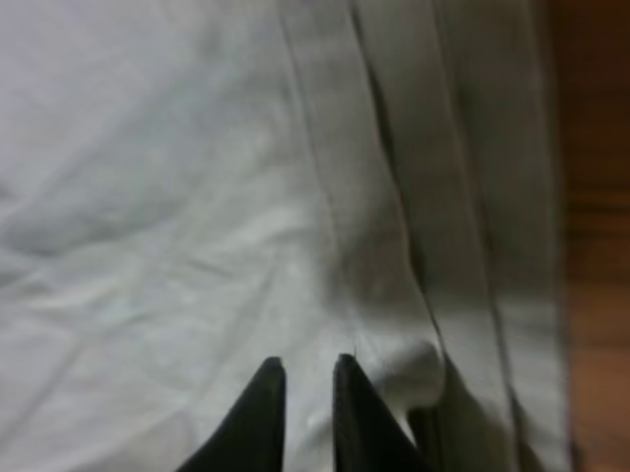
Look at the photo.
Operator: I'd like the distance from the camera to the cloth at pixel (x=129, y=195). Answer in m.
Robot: About 0.130 m
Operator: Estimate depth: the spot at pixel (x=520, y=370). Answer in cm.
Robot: About 11.1 cm
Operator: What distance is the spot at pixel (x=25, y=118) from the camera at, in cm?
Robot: About 13.4 cm
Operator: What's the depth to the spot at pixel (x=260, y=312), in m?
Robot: About 0.128 m
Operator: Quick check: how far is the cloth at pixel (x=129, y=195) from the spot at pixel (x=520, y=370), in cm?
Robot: About 12.1 cm
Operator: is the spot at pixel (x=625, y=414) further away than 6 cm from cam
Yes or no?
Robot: Yes
